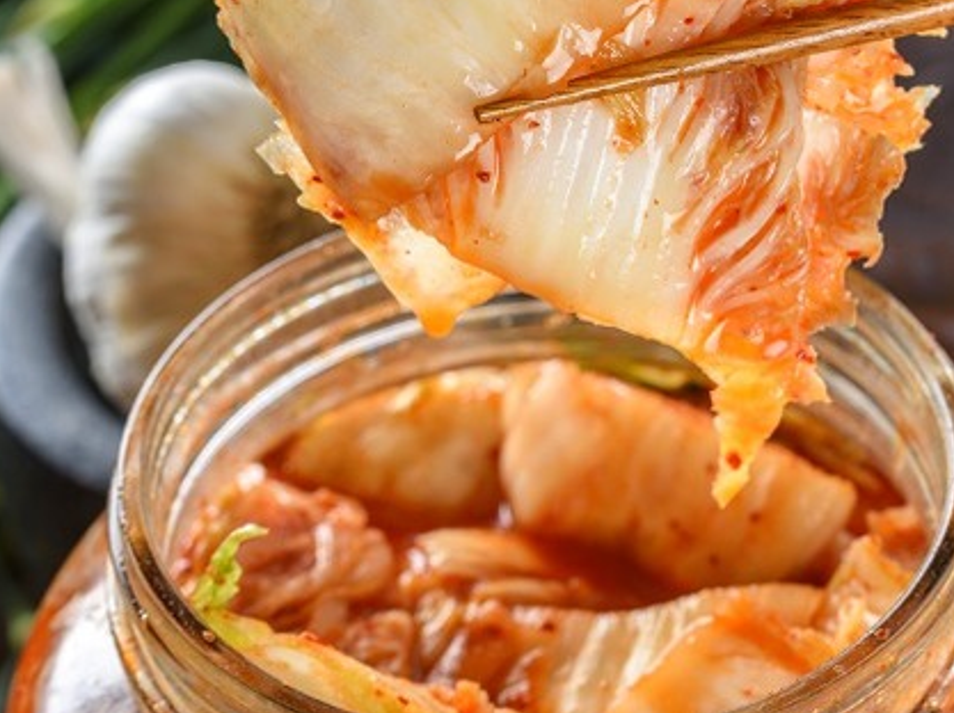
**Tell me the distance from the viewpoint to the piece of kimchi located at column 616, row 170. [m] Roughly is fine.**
0.36 m

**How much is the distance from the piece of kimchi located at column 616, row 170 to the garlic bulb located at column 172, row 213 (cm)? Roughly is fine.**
14 cm

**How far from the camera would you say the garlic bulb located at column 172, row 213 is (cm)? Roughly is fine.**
49 cm

